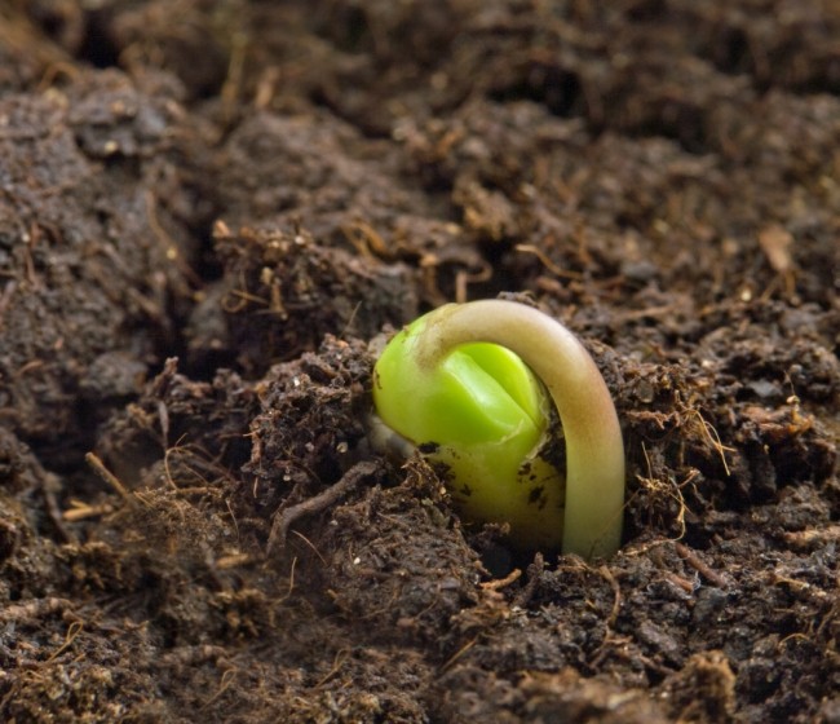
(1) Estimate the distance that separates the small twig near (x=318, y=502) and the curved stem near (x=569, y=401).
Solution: Approx. 0.022 metres.
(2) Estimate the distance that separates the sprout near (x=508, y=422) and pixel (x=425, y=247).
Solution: Approx. 0.037 metres.
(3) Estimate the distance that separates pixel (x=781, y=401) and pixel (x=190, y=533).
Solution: Approx. 0.052 metres.
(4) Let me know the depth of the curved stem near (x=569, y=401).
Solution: Approx. 0.130 metres.
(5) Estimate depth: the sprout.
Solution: Approx. 0.133 metres.
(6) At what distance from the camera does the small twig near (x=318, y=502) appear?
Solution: Approx. 0.134 metres.
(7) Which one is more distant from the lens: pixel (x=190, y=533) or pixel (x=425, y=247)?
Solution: Pixel (x=425, y=247).
